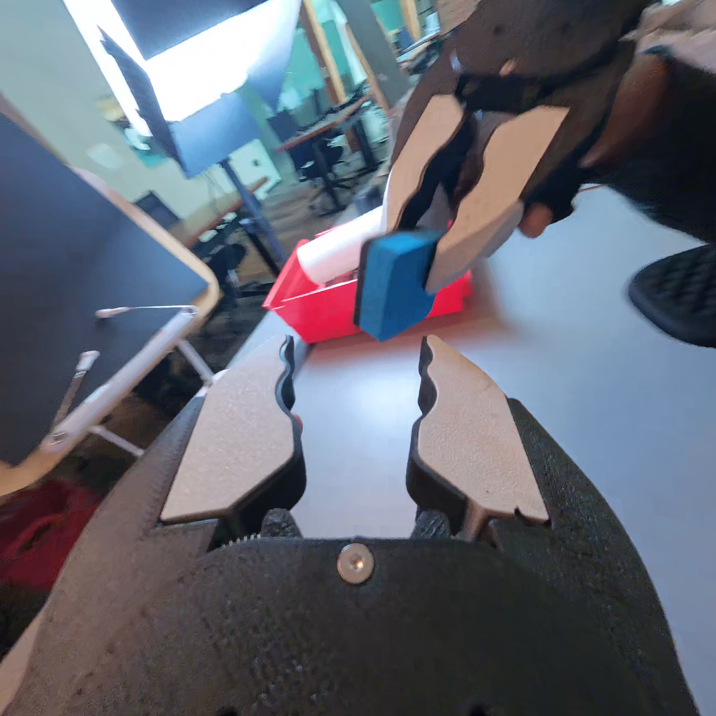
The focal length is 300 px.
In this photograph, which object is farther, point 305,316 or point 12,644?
point 12,644

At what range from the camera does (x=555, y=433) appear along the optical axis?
0.892ft

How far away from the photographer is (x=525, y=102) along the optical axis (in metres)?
0.140

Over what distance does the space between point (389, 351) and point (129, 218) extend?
390 millimetres

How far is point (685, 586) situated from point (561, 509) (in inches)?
9.01

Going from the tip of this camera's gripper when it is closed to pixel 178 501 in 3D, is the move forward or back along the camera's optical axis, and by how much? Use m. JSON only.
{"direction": "back", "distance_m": 0.082}

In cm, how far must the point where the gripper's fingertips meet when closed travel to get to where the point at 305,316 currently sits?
34.0

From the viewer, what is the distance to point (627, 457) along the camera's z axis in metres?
0.239

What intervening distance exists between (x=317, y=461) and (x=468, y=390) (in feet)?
0.975

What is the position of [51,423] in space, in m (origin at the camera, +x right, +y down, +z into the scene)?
(-0.316, 0.068, 0.310)

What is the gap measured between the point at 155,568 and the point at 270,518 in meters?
0.020

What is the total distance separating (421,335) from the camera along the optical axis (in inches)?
16.89

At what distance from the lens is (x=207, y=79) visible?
472mm

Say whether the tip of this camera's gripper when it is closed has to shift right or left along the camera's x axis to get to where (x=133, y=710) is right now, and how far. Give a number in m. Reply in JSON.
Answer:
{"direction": "left", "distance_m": 0.027}

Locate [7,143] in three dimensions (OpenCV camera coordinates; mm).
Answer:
(-397, -243, 340)

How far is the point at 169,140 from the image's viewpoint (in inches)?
17.11

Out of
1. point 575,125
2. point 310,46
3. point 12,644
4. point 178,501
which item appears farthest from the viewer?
point 310,46

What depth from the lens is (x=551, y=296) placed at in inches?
14.89

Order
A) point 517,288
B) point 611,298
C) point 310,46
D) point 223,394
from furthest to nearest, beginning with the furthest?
point 310,46, point 517,288, point 611,298, point 223,394

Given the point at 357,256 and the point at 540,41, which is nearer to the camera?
the point at 540,41

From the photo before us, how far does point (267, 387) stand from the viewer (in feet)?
0.308

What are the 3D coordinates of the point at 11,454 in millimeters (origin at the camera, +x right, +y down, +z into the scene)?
(-335, 94, 290)

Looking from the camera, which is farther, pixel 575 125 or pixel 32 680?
pixel 575 125

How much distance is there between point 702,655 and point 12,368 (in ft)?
1.895

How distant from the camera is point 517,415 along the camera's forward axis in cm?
8.5

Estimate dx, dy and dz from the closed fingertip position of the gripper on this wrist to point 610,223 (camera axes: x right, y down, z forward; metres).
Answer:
(0.355, -0.180, 0.278)

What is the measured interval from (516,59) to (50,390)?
46.6 centimetres
